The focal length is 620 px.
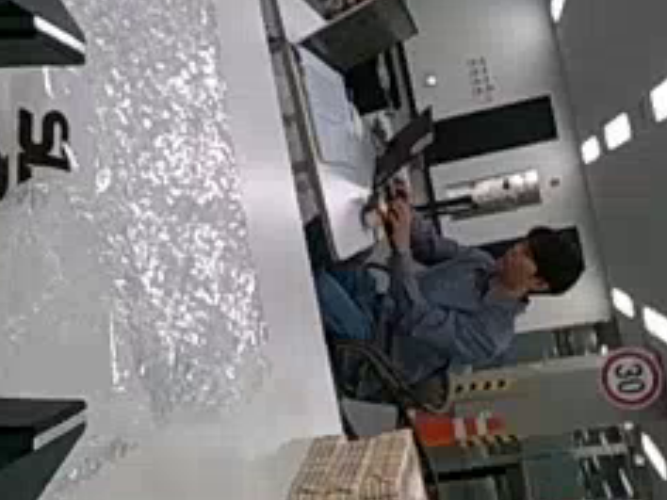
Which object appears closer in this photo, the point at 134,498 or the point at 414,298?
the point at 134,498

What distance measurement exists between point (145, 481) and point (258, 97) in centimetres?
42.2

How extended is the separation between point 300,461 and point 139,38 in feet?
1.255

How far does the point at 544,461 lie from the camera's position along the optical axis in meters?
10.476

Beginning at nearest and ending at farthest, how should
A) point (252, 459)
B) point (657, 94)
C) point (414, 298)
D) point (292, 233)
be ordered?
point (252, 459), point (292, 233), point (414, 298), point (657, 94)

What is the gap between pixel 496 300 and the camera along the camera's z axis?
198.4 centimetres

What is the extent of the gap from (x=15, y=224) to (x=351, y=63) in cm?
137.7

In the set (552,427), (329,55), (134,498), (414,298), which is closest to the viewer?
(134,498)

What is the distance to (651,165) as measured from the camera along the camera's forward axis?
6.200 meters

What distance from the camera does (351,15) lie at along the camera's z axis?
4.017 ft

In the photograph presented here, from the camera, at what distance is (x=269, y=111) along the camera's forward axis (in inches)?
26.69

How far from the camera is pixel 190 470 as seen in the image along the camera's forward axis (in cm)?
38.4

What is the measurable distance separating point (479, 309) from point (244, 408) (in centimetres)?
159.7

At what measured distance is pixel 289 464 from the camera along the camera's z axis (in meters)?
0.527

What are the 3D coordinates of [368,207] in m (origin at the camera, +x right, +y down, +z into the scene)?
(0.091, -0.108, 1.557)

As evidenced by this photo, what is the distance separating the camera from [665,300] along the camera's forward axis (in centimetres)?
680.4

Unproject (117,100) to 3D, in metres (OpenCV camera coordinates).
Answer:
(-0.106, -0.074, 0.304)

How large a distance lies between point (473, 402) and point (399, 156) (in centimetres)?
656.7

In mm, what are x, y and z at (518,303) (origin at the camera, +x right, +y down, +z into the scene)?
(613, 177, 2015)

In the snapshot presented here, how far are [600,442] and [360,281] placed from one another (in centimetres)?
981.1

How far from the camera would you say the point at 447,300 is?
201.3 centimetres

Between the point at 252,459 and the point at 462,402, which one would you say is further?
the point at 462,402
